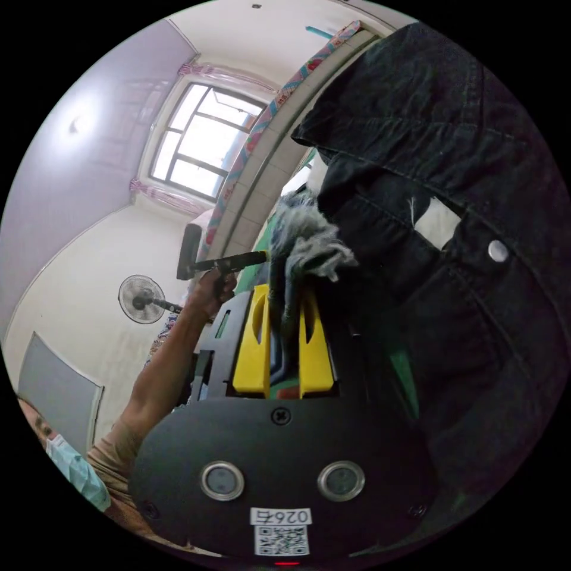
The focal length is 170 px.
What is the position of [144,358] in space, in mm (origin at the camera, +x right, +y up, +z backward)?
(-1588, -761, -1371)

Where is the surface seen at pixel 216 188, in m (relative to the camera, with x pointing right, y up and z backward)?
(-1.391, 2.024, -2.802)

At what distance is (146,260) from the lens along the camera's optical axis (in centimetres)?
210.6

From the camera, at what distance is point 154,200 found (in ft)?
8.162

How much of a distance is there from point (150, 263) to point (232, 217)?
76.23 inches

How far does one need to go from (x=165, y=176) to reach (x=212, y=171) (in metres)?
1.075

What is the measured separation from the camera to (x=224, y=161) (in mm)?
2480

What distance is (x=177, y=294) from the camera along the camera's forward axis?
2.169m

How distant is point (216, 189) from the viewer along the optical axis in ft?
9.214

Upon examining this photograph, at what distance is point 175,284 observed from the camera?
7.312 feet

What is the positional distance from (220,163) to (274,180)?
2407mm

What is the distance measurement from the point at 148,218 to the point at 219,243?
8.388 ft

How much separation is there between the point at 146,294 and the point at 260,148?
5.427ft

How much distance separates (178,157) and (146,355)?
11.506 feet

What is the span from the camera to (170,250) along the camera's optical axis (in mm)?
2463

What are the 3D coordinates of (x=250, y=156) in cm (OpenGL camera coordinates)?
(-25.8, 98.4, -97.6)

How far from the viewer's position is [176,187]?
261.7cm

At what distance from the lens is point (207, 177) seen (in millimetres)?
2632
